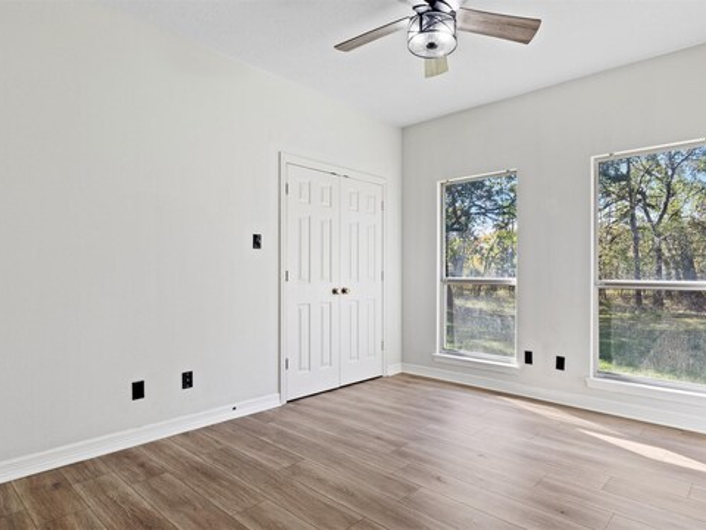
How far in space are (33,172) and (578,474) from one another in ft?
11.1

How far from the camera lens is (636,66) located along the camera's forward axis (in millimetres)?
3224

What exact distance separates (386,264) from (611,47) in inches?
107

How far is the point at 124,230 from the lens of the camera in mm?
2971

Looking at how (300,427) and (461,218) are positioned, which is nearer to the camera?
(300,427)

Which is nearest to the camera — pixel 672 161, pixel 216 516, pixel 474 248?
pixel 216 516

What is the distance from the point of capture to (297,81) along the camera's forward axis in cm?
386

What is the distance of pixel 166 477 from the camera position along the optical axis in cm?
252

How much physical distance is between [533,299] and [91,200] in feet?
11.0

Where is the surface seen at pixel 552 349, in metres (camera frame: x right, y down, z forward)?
(1.70, 0.72, 3.69)

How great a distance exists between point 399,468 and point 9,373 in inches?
84.4

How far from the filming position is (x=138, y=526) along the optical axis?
6.75ft

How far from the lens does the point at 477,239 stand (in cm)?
432

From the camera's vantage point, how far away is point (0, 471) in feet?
8.27

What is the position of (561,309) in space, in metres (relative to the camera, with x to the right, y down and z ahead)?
(1.74, 0.37, 3.63)

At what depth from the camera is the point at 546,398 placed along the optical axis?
3.70 meters

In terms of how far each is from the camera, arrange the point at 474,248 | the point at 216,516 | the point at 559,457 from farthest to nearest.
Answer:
the point at 474,248 → the point at 559,457 → the point at 216,516

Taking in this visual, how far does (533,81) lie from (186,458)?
3.72m

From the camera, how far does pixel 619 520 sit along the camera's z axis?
1904 mm

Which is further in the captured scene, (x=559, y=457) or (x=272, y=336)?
(x=272, y=336)

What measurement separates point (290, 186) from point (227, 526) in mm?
2592

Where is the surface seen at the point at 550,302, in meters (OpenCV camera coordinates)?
(1.69, 0.32, 3.70)

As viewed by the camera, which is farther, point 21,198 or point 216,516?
point 21,198
